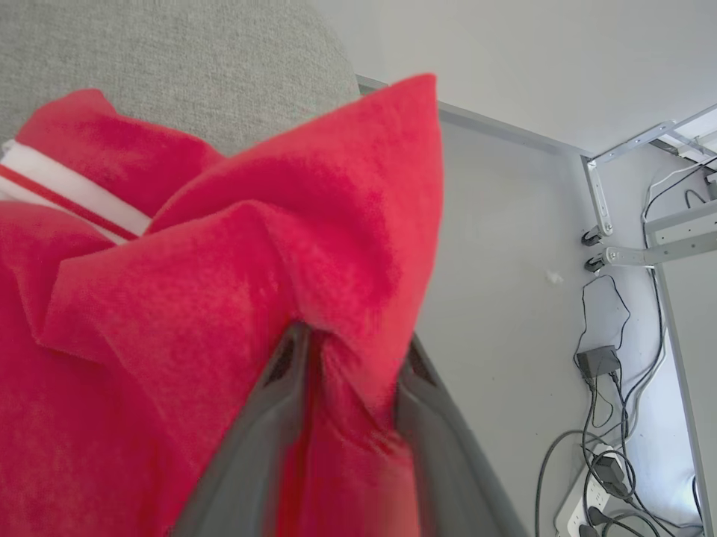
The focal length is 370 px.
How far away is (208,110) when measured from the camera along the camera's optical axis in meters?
0.203

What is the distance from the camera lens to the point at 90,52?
18.0 centimetres

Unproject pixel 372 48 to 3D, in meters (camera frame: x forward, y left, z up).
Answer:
(0.543, -0.018, 0.310)

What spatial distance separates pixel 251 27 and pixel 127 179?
153 mm

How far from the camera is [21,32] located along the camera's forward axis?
0.166 metres

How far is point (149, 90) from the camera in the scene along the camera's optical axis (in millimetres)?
189

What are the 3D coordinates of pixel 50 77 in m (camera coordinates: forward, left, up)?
(0.164, 0.140, 0.087)

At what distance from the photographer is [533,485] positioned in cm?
62.0

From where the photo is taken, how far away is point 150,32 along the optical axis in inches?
8.08

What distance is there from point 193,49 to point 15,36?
0.084 metres

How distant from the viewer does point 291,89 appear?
247 mm

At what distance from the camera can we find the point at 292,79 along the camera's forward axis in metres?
0.253

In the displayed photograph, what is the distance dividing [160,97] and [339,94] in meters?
0.123

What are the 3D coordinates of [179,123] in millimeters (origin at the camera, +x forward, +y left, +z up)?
(190, 92, 74)

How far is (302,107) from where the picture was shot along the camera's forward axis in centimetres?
24.5

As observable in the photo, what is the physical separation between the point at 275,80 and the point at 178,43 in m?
0.058
